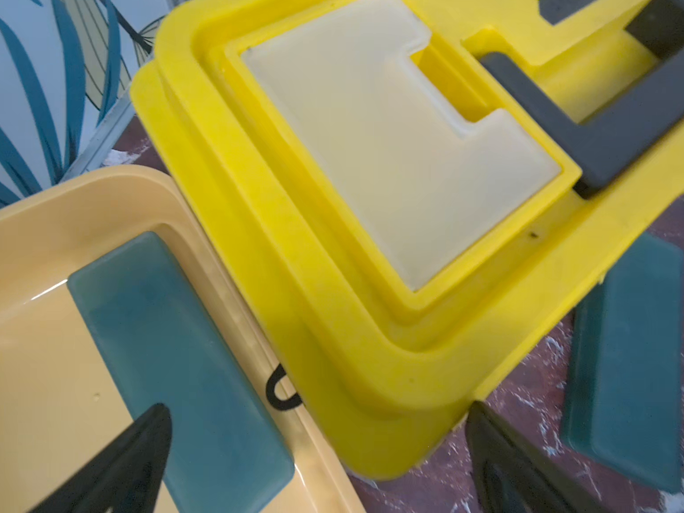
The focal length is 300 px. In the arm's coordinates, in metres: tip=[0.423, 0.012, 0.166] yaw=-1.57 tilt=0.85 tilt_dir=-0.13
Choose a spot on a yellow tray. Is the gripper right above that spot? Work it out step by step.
Yellow tray: at (10, 408)
Spot straight below the gripper: (316, 413)
Error right in the image: about -0.196 m
Error up in the image: about -0.011 m
Image right, in the arm's axes = (cos(yaw), sin(yaw)) = (cos(-1.57), sin(-1.57)) = (0.001, -1.000)
Image up, in the arm's axes = (-sin(yaw), cos(yaw)) = (1.000, 0.001)
Move = error right * image right + error up * image up = -0.196 * (0.001, -1.000) + (-0.011) * (1.000, 0.001) = (-0.011, 0.196) m
New position = tip + move = (0.423, 0.012) + (-0.011, 0.196) = (0.412, 0.208) m
Distance to move = sqrt((-0.011)^2 + 0.196^2) = 0.196 m
Lined up (within 0.02 m)? 0.196 >= 0.02, so no
